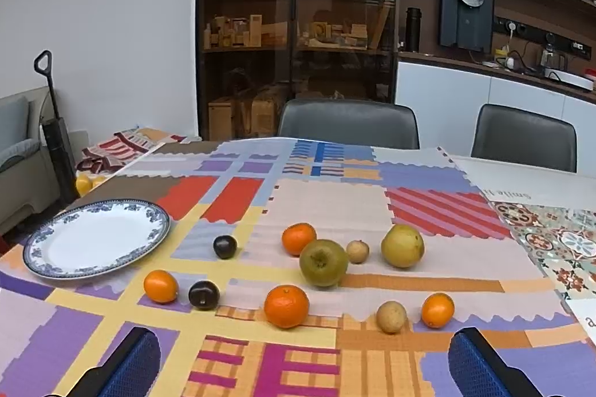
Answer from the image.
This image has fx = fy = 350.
[request] How wide does the green apple at [322, 261] measure?
(A) 2 cm
(B) 5 cm
(C) 1 cm
[reply] B
[request] From this vantage point, how far off is the green apple at [322, 261]?
(A) 35 cm
(B) 23 cm
[reply] A
[request] How far does the camera sit from the plate at [99, 237]?
(A) 13 cm
(B) 23 cm
(C) 43 cm
[reply] C
